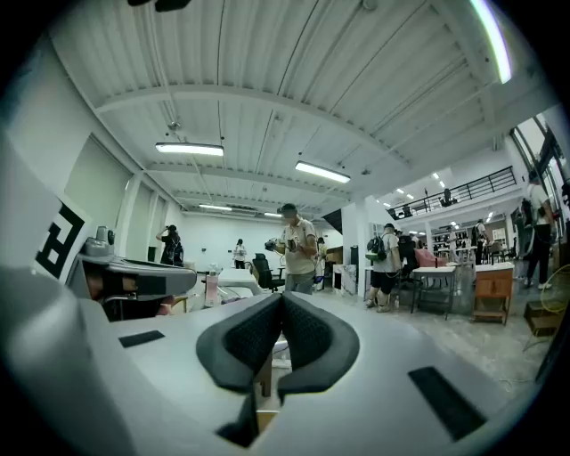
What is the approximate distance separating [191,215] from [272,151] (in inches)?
171.62

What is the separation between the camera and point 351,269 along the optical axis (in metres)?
3.12

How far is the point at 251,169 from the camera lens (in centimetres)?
281.4

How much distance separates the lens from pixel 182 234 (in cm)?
449.7

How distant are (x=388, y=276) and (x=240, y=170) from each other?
365.1 cm

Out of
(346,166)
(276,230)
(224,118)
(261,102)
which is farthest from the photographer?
(276,230)

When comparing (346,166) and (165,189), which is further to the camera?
(165,189)

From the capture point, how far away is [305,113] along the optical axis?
4.265ft

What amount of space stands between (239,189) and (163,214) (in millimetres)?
2774

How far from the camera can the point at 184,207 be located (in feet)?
14.68

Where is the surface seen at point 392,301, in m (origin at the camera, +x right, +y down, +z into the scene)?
(2.127, 1.495, 2.001)

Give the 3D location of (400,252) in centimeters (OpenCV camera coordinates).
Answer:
(261.2, 60.8, 243.0)

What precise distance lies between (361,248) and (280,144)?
296.9cm

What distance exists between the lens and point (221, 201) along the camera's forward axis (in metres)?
4.16

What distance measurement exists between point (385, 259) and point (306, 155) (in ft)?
7.69

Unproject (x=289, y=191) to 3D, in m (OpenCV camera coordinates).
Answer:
(0.145, -0.993, 3.796)

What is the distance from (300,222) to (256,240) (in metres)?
3.88

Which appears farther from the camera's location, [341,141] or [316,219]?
[316,219]

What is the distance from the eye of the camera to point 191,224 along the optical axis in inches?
183.18

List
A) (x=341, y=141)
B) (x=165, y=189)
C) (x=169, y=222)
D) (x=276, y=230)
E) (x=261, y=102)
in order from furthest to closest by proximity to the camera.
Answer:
(x=276, y=230) → (x=169, y=222) → (x=165, y=189) → (x=341, y=141) → (x=261, y=102)

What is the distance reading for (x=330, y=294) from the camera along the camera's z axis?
3.11 m

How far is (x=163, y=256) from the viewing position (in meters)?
2.08

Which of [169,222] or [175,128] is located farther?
[169,222]
